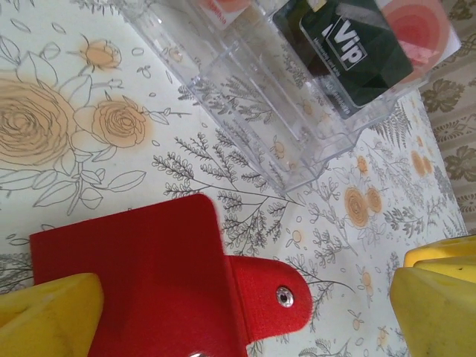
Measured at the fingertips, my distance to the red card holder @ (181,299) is 2.2 centimetres.
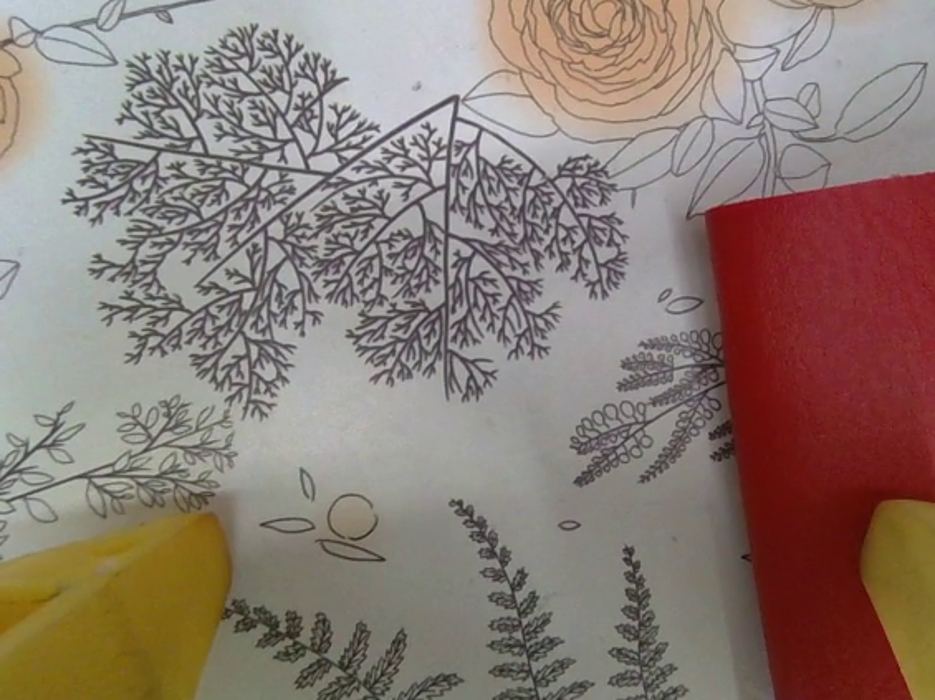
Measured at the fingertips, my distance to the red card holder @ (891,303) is 6.1 centimetres.
